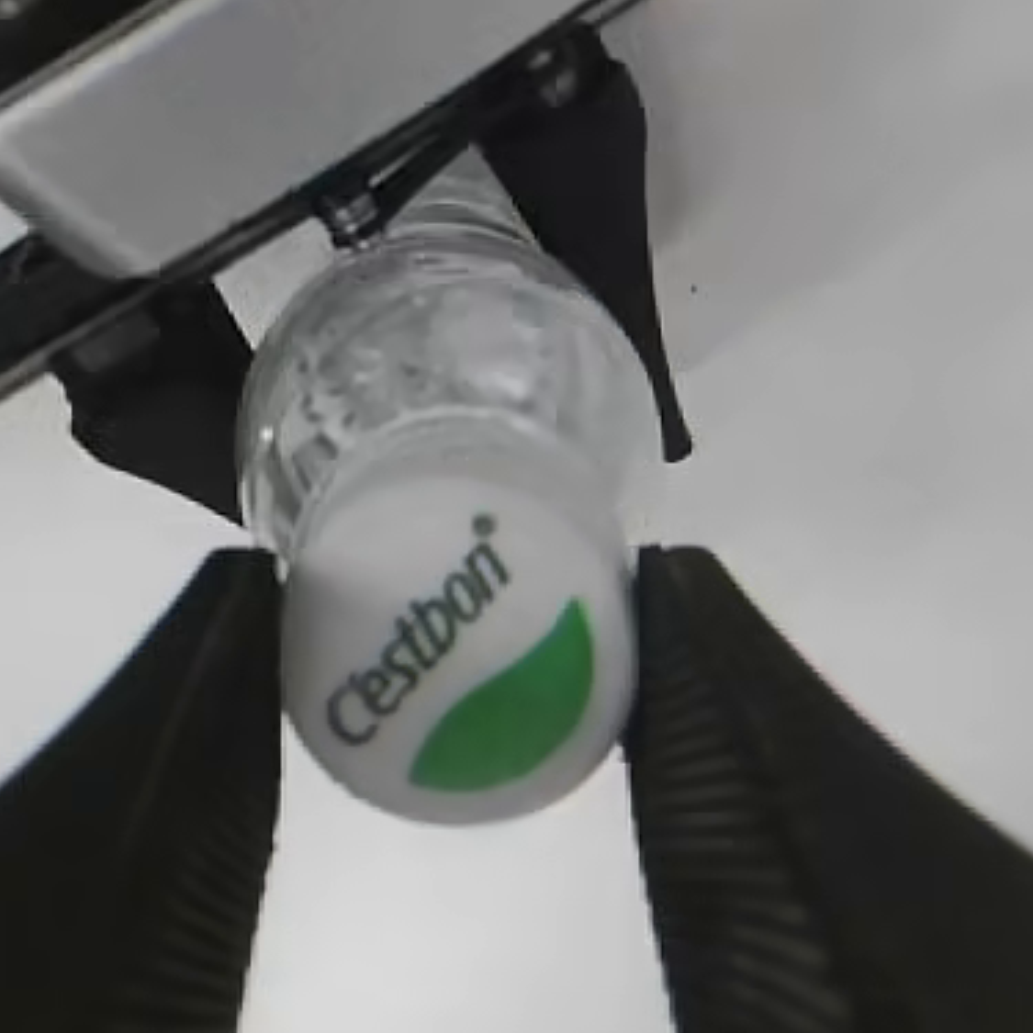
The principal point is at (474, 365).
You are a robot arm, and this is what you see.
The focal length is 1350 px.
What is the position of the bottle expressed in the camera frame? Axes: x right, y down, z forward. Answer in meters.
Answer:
(0.000, 0.013, 0.109)
